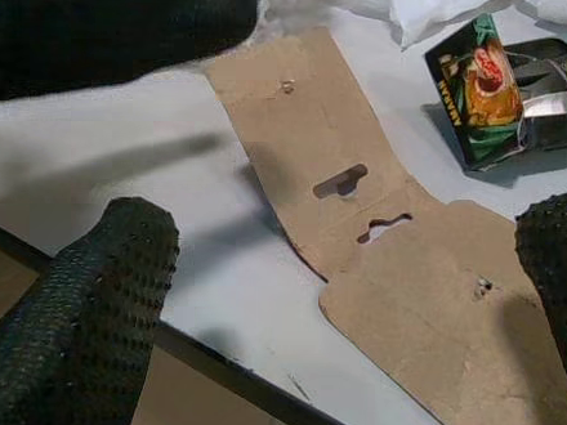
flat brown cardboard tag in frame: Yes.
point (120, 387) z-depth: 7.8 cm.
estimated depth of point (413, 125): 19.8 cm.
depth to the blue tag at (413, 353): Not in view.
